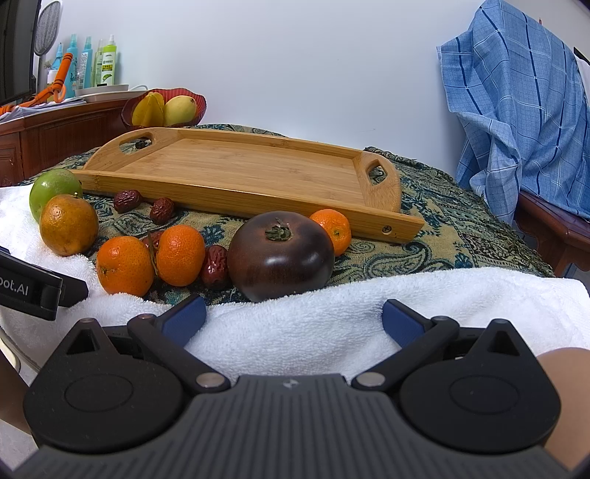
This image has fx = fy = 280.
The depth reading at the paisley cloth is 0.27 m.
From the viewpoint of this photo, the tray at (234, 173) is 0.31 m away.
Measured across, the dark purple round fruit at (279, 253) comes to 0.06 m.
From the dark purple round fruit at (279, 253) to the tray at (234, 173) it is 0.19 m.
